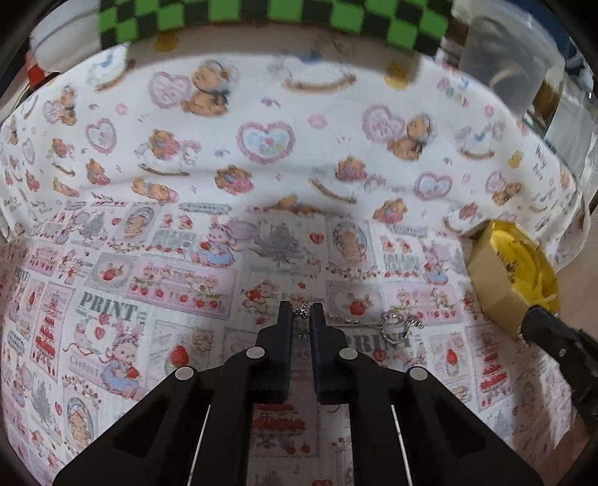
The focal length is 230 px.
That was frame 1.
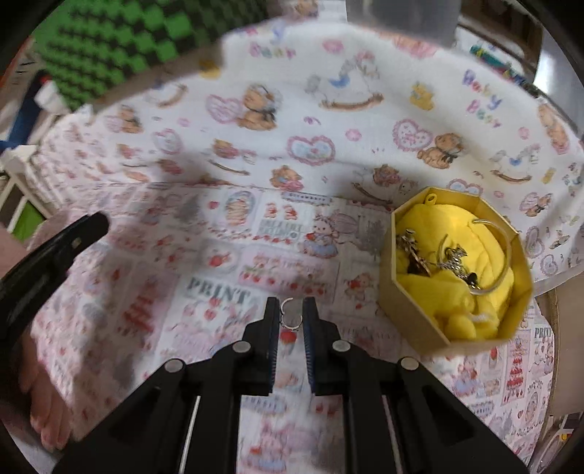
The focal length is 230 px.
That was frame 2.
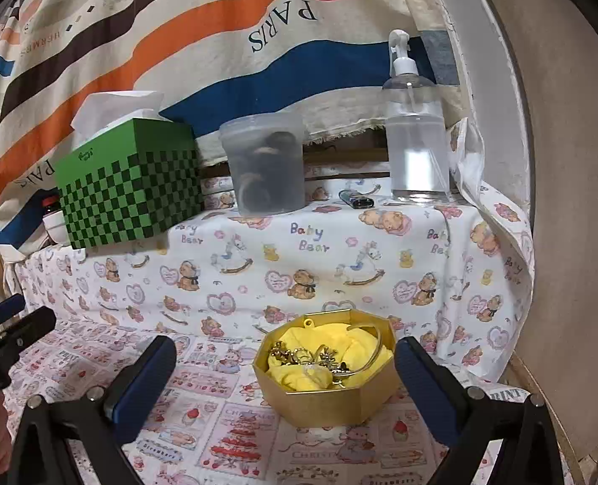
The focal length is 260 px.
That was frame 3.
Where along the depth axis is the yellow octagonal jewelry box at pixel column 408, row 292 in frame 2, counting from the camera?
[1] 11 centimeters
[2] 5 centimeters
[1] 11 centimeters
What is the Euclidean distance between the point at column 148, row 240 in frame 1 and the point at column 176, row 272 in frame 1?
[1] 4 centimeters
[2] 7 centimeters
[1] 4 centimeters
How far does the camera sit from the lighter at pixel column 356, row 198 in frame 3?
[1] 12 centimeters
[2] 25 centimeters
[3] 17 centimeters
[2] 25 centimeters
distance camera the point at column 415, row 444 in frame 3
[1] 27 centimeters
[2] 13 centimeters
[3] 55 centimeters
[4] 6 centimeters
[2] 13 centimeters
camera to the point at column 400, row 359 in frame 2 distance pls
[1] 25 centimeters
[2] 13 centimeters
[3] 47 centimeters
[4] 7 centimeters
[4] 7 centimeters
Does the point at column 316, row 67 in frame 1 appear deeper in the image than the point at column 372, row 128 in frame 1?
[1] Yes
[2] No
[2] No
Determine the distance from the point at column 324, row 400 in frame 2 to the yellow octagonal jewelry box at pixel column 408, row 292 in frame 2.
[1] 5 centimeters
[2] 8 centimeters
[2] 8 centimeters
